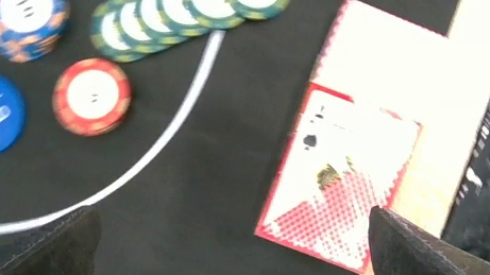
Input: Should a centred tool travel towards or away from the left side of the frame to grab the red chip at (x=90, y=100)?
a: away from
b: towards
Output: b
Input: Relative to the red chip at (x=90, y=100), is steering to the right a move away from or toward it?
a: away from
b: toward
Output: a
